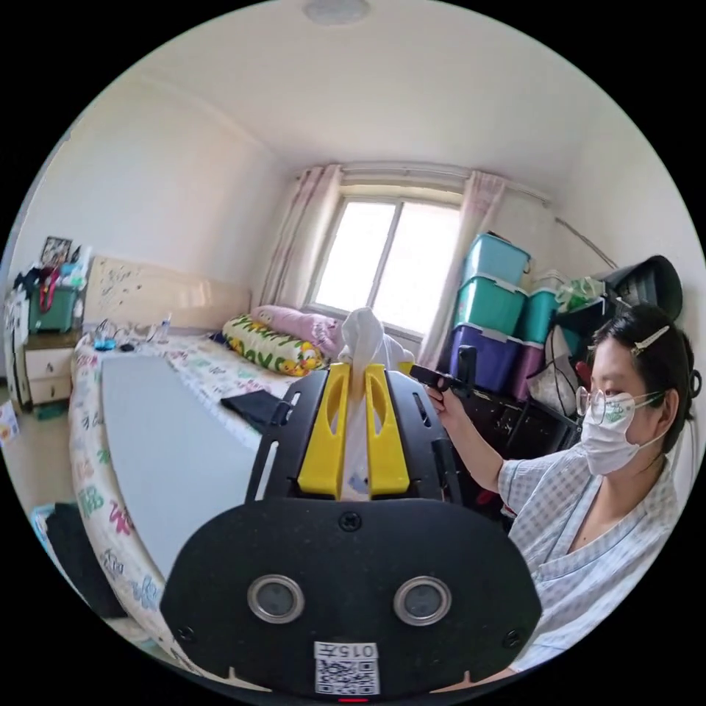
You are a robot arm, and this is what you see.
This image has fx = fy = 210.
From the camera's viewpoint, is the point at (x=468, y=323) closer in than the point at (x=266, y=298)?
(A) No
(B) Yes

(B)

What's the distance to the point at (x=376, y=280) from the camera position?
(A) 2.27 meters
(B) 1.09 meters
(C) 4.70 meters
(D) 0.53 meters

(A)

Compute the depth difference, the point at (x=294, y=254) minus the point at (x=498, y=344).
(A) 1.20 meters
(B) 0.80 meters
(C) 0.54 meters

(A)

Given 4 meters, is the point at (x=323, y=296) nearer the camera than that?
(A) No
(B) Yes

(B)

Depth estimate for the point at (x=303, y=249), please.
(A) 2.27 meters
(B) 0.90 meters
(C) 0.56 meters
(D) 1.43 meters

(A)

